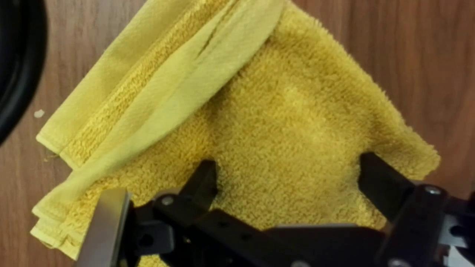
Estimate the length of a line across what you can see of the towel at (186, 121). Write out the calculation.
Physical span ≈ 19.3 cm
Endpoints: (36, 136), (391, 102)
Apparent span = √((391 − 36)² + (136 − 102)²) = 357 px
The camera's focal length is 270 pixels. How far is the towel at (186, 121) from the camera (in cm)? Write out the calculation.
Distance = focal length × physical span / apparent span = 270 × 19.3 / 357 = 14.6 cm
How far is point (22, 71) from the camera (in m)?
0.14
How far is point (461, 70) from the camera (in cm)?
16.3
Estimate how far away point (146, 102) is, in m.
0.14
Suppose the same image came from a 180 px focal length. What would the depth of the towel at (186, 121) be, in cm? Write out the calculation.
Distance = focal length × physical span / apparent span = 180 × 19.3 / 357 = 9.7 cm
